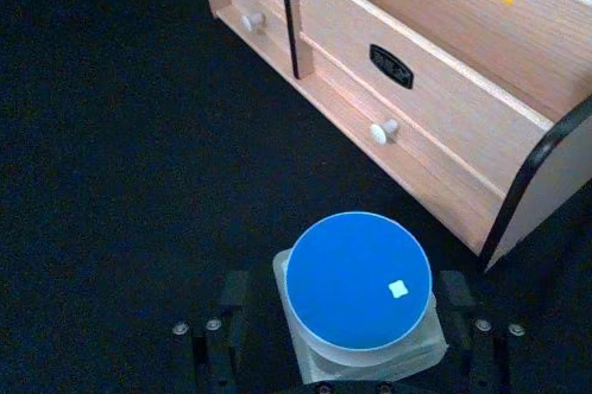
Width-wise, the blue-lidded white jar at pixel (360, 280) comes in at fifty-two millimetres.
